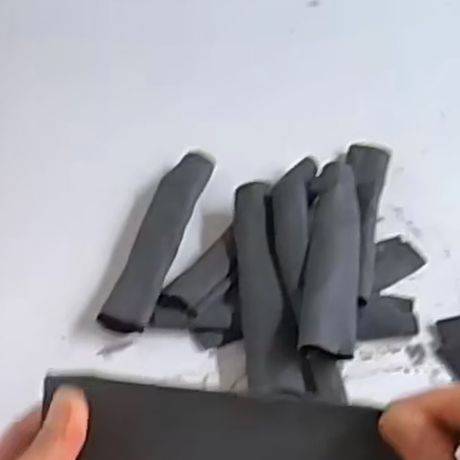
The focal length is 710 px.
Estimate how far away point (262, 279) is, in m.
0.511
